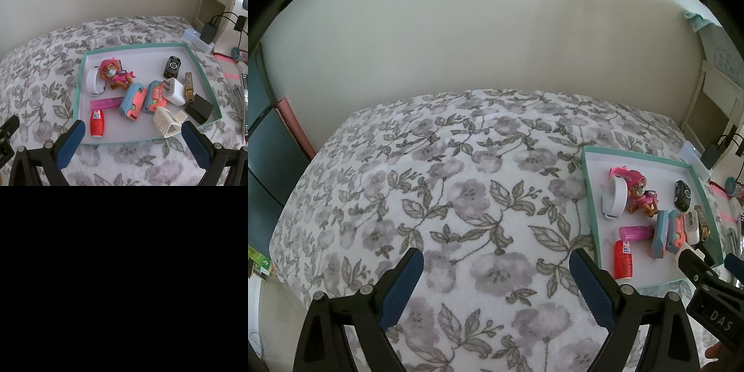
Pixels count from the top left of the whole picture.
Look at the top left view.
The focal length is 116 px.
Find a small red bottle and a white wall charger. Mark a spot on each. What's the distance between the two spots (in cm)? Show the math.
Small red bottle: pixel (97, 122), depth ≈ 19.9 cm
White wall charger: pixel (174, 92), depth ≈ 19.7 cm
Gap in the image plane ≈ 14.9 cm
Depth gap = 19.9 - 19.7 = 0.2 cm
Distance = √(gap in the image plane² + depth gap²) = √(14.9² + 0.2²) = 14.9 cm
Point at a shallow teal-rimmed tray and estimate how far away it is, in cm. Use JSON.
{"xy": [198, 66], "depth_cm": 26.2}
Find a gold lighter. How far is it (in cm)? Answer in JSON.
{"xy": [189, 86], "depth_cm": 21.3}
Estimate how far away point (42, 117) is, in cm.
22.3
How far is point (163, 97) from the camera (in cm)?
21.8
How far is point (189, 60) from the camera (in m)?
0.297
